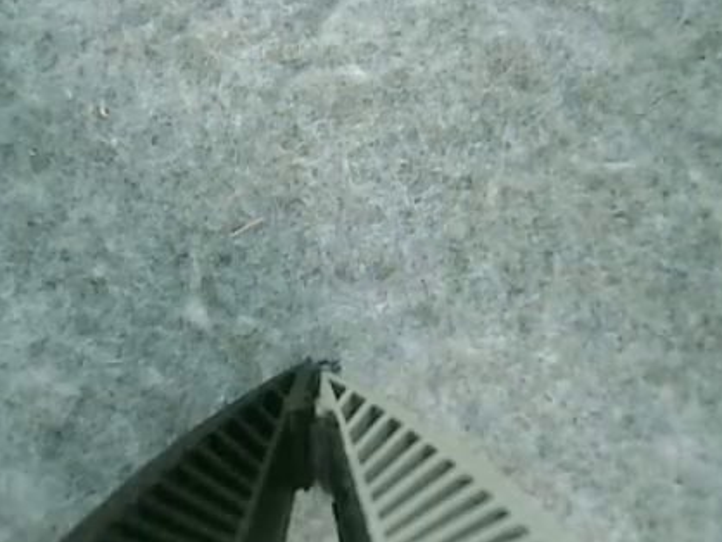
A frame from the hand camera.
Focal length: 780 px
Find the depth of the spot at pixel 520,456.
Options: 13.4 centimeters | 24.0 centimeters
13.4 centimeters
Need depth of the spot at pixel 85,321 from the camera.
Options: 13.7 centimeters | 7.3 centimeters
13.7 centimeters
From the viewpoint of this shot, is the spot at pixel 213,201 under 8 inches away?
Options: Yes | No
Yes
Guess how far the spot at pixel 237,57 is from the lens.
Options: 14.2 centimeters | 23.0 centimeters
14.2 centimeters
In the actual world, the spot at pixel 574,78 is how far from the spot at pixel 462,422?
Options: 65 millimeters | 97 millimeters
65 millimeters
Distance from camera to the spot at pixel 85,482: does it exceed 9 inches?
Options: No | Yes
No
